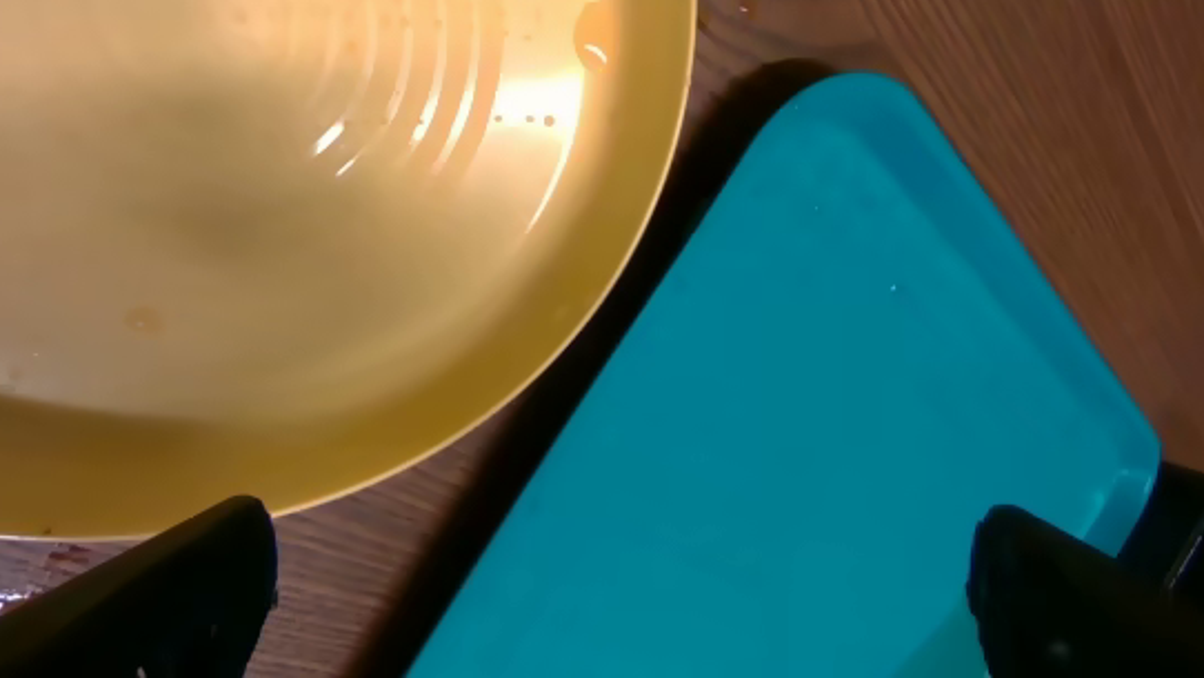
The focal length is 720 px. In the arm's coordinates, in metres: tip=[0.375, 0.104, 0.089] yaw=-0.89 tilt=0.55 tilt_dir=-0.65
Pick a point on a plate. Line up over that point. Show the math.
Plate: at (243, 167)
Spot straight below the gripper: (423, 314)
Offset right in the image: about -0.033 m
Offset up in the image: about 0.036 m
Image right, in the arm's axes = (cos(yaw), sin(yaw)) = (cos(-0.89), sin(-0.89)) = (0.629, -0.777)
Image up, in the arm's axes = (-sin(yaw), cos(yaw)) = (0.777, 0.629)
Move = offset right * image right + offset up * image up = -0.033 * (0.629, -0.777) + 0.036 * (0.777, 0.629) = (0.007, 0.048) m
Goal = tip + move = (0.375, 0.104) + (0.007, 0.048) = (0.382, 0.152) m
Distance to move = sqrt(0.007^2 + 0.048^2) = 0.049 m
Already lined up (within 0.02 m)? 0.049 >= 0.02, so no
